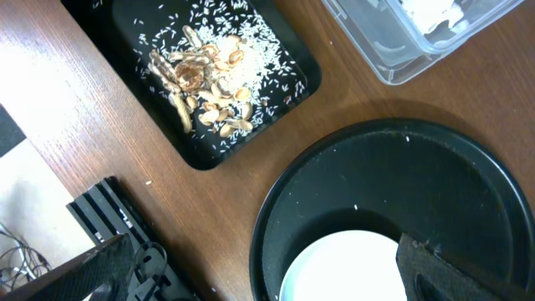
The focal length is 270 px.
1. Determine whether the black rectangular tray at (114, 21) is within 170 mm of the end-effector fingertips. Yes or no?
no
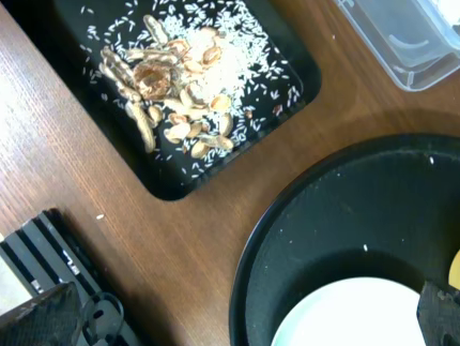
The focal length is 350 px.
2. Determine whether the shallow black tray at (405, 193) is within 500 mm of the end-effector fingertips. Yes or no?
yes
